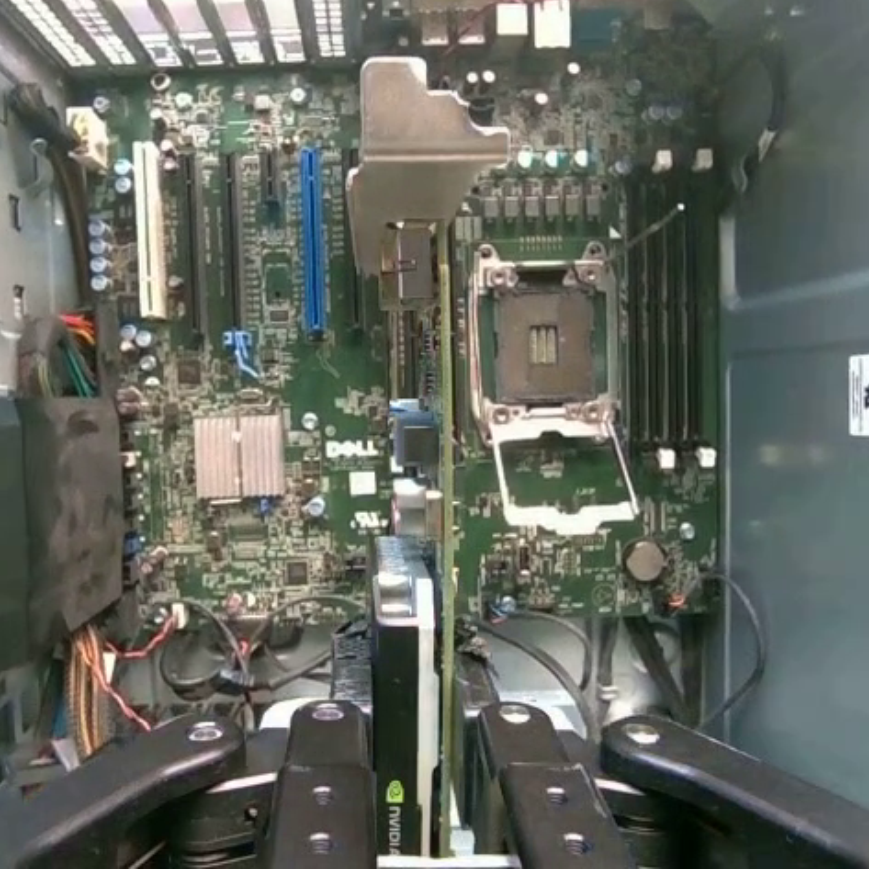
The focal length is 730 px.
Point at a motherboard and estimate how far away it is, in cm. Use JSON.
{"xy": [248, 465], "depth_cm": 37.0}
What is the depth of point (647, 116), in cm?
36.4
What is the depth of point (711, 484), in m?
0.38
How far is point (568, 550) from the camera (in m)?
0.38
